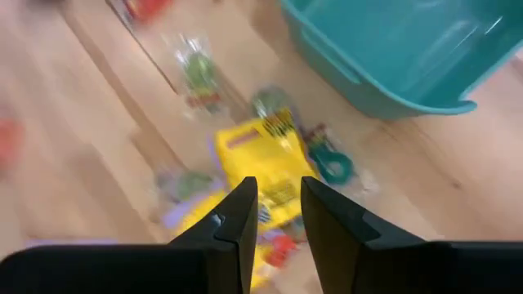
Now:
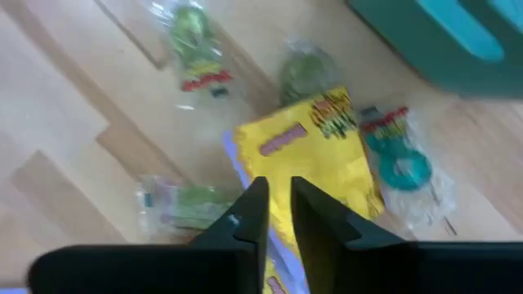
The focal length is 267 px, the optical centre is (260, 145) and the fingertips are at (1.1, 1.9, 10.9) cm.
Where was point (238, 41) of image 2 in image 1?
[229, 77]
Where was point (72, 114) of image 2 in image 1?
[115, 119]
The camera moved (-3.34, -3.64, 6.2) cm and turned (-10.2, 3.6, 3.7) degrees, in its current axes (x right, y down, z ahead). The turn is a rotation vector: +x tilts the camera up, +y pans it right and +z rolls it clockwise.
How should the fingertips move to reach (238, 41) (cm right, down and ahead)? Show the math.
Match in image 1: (229, 77)
Lens distortion: small
Corrected for the turn = (229, 77) rotated by (10.2, -3.6, -3.7) degrees = (203, 25)
Shift in x = 203 − 238 = -35 px
Pixels from centre = 203 − 260 = -57 px
Depth = (focal length × move right − pixels from centre × move ahead) ÷ shift = (267 × (-3.34) − (-57) × 6.2) ÷ (-35) = (-891.78 − (-353.4)) ÷ (-35) = -538.38 ÷ (-35) = 15.4 cm
Right of the camera = (x − centre x) × depth ÷ focal length = (238 − 260) × 15.4 ÷ 267 = -1.3 cm
Down from the camera = (y − centre y) × depth ÷ focal length = (41 − 145) × 15.4 ÷ 267 = -6.0 cm
From the fingertips = (right, down, depth) − fingertips = (-1.3, -6.0, 15.4) − (1.1, 1.9, 10.9) = (-2.4, -7.9, 4.5) cm
Between the fingers? no
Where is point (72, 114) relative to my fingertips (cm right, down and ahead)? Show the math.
Match in image 1: (115, 119)
Lens distortion: small
Corrected for the turn = (115, 119) rotated by (10.2, -3.6, -3.7) degrees = (84, 79)
Shift in y = 79 − 114 = -35 px
Pixels from centre = 79 − 145 = -66 px
Depth = (focal length × move down − pixels from centre × move ahead) ÷ shift = (267 × (-3.64) − (-66) × 6.2) ÷ (-35) = (-971.88 − (-409.2)) ÷ (-35) = -562.68 ÷ (-35) = 16.1 cm
Right of the camera ≈ -11.5 cm
Down from the camera ≈ -1.9 cm
From the fingertips = (right, down, depth) − fingertips = (-11.5, -1.9, 16.1) − (1.1, 1.9, 10.9) = (-12.6, -3.8, 5.2) cm
Between the fingers? no
